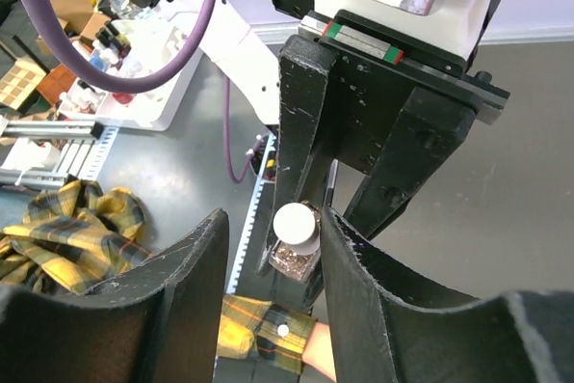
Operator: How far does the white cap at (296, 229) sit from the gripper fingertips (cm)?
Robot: 1.5 cm
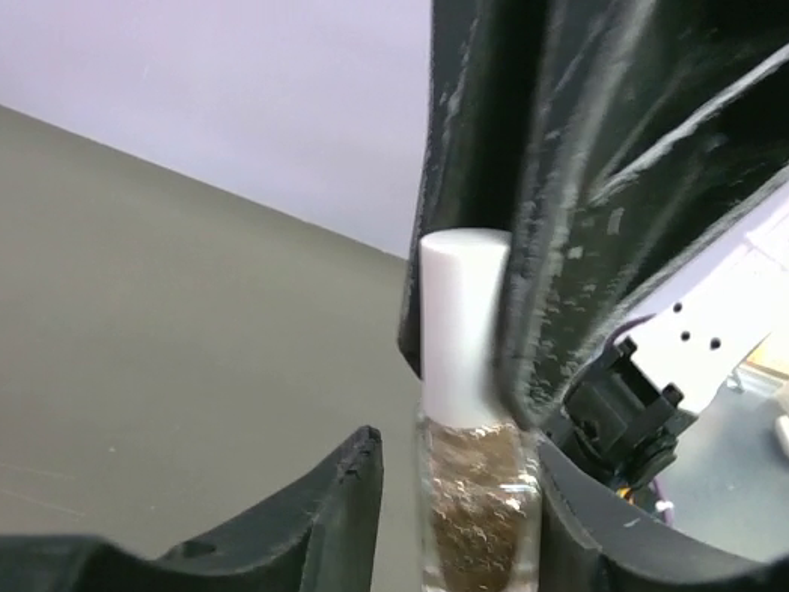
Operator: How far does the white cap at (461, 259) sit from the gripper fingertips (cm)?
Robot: 7.0 cm
